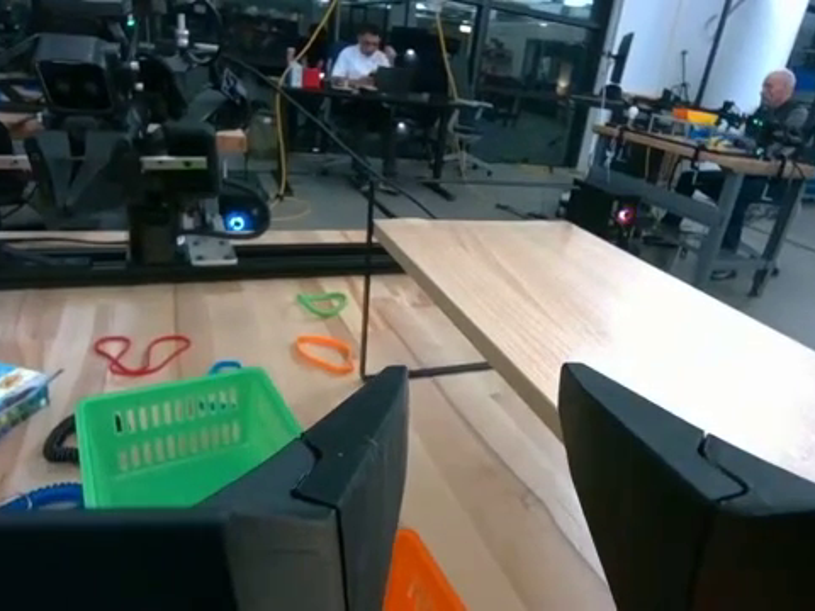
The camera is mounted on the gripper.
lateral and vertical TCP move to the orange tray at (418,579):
0.9 inches to the left, then 6.2 inches down
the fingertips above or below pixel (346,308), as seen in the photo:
below
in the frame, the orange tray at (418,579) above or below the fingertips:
below
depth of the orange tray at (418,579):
10.2 inches
